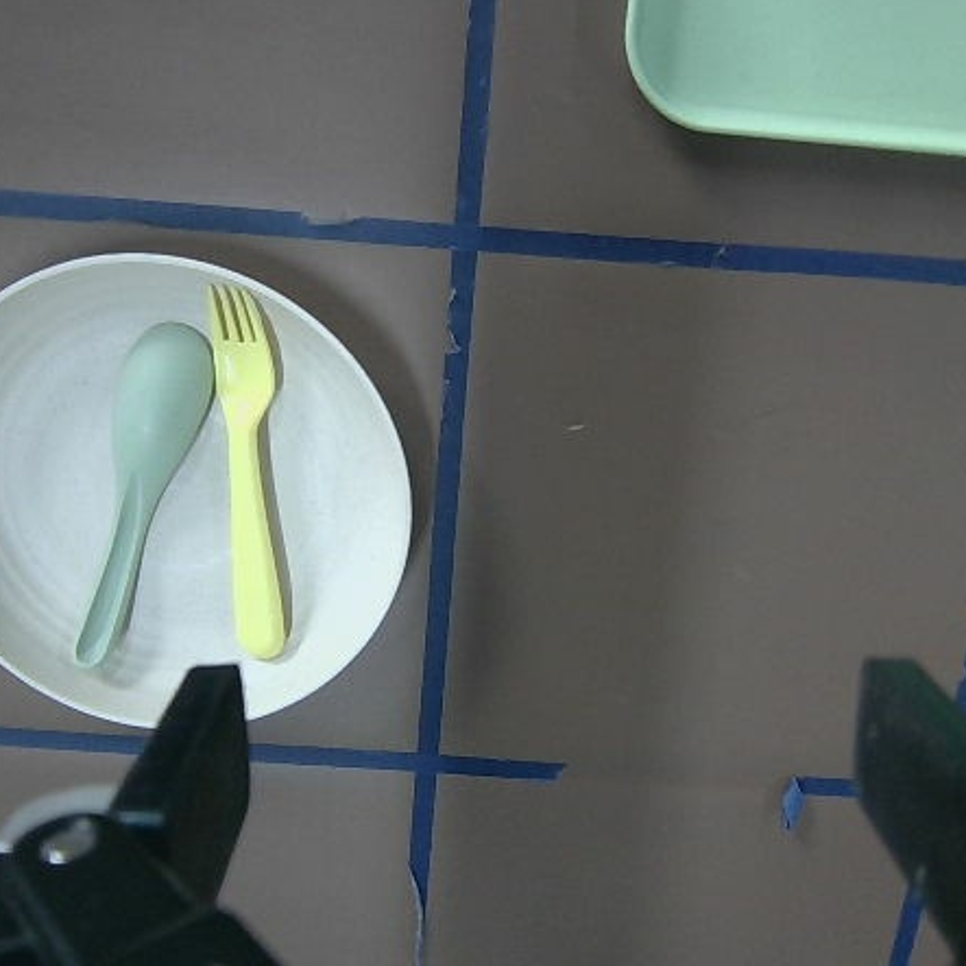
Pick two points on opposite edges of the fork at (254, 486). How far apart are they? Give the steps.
True span ≈ 15.6 cm
Opposite edges: (237, 287), (269, 656)
Apparent span = √((269 - 237)² + (656 - 287)²) = 370 px
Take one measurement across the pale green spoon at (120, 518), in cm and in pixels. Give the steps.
True span ≈ 14.9 cm
Opposite edges: (74, 659), (185, 326)
Apparent span = √((185 - 74)² + (659 - 326)²) = 351 px
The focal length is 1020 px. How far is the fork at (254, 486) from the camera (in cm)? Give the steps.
Depth = focal length · true span / apparent span = 1020 · 15.6 / 370 = 43.0 cm
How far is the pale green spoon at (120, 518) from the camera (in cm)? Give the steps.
Depth = focal length · true span / apparent span = 1020 · 14.9 / 351 = 43.3 cm
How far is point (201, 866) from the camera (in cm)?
12.0
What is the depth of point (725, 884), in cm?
48.4
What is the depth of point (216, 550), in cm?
43.3
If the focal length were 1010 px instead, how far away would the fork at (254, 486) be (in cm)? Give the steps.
Depth = focal length · true span / apparent span = 1010 · 15.6 / 370 = 42.6 cm
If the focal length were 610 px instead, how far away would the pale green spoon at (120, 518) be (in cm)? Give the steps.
Depth = focal length · true span / apparent span = 610 · 14.9 / 351 = 25.9 cm
